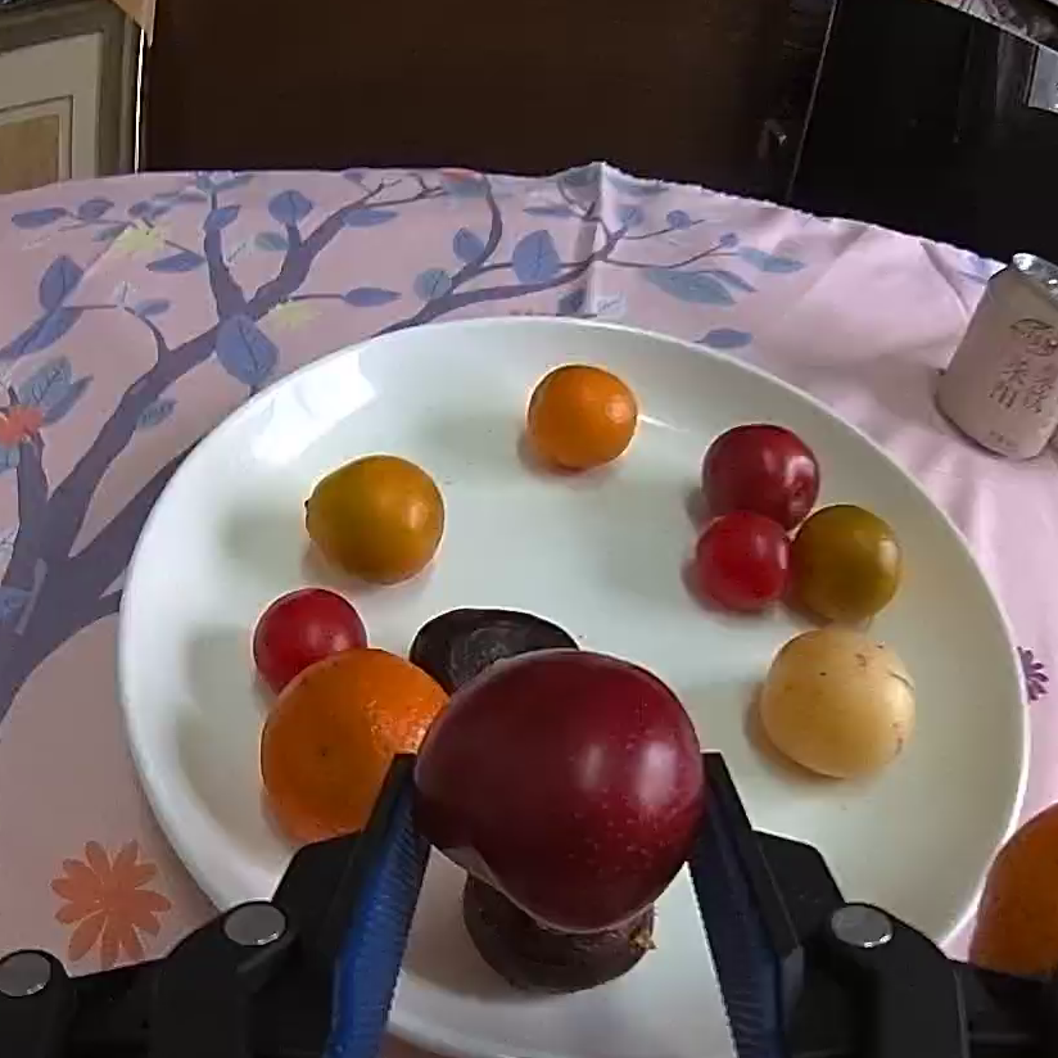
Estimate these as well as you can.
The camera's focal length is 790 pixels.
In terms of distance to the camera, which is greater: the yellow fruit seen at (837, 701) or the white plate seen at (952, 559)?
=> The white plate.
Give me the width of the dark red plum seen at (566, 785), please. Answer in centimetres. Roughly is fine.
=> 4 cm.
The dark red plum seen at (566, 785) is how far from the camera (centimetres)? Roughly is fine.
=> 10 cm.
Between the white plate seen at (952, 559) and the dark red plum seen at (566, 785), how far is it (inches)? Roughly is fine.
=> 8 in.
